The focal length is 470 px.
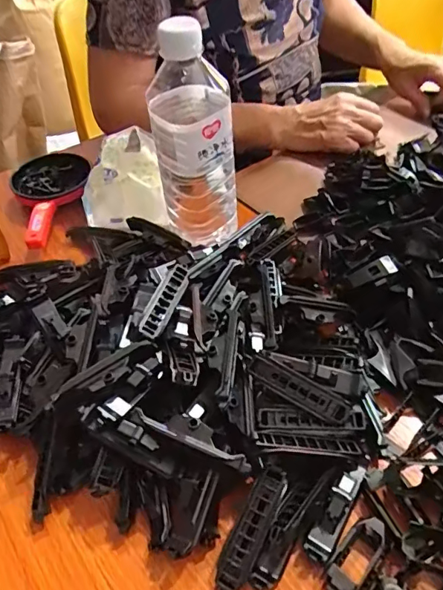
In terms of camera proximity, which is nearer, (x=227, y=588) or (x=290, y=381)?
(x=227, y=588)

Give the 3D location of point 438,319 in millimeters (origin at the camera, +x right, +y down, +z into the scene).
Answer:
(176, 20, 382)

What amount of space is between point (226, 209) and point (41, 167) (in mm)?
266

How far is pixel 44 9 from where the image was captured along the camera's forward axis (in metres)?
1.90

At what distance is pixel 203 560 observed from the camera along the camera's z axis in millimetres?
294

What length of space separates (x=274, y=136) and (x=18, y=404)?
42.6 centimetres

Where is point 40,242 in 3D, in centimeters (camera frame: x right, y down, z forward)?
(-18.6, -5.4, 48.1)

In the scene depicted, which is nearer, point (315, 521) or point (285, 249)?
point (315, 521)

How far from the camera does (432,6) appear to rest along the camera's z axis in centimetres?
128.5

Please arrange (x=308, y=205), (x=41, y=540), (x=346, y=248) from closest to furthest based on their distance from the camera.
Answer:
(x=41, y=540) < (x=346, y=248) < (x=308, y=205)

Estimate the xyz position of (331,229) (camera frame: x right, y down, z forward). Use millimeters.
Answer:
(111, -67, 477)

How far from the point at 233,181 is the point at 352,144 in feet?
0.69

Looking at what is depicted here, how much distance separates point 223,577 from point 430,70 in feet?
2.09

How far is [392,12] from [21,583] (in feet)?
4.68

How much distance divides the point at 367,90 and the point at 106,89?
0.55 meters

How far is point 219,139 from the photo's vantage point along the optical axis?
38.8 cm

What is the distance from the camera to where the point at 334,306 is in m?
0.40

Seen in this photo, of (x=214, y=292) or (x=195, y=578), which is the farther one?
(x=214, y=292)

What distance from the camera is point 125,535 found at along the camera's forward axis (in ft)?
1.00

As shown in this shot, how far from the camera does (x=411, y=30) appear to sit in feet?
4.30

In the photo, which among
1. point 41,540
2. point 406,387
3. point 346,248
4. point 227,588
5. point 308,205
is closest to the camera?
point 227,588

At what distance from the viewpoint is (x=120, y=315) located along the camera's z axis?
14.52 inches

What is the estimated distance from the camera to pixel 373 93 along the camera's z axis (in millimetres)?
912
